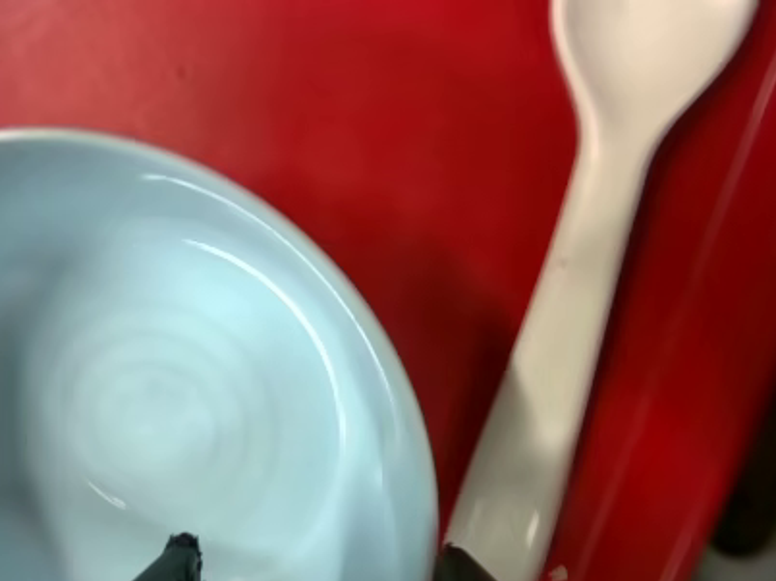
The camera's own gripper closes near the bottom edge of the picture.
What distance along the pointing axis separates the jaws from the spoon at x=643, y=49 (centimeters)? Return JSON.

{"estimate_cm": 5.3}

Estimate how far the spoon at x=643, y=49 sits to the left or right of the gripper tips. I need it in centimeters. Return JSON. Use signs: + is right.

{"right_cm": 5.9}

